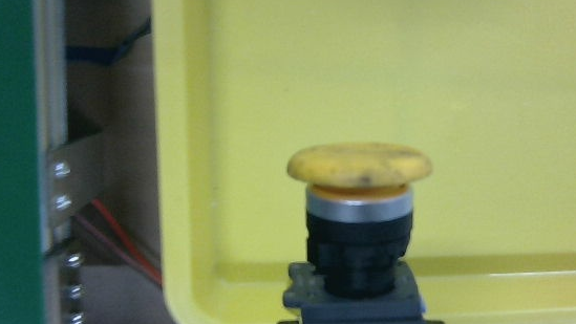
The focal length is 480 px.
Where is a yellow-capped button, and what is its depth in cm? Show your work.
Pixel: (362, 165)
Edge pixels: (288, 165), (430, 165)
Apparent span = 430 - 288 = 142 px
Actual span ≈ 4.1 cm
Depth = focal length × actual span / apparent span = 480 × 4.1 / 142 = 13.9 cm
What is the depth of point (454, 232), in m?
0.30
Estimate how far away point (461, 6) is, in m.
0.27
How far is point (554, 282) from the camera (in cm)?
31.0
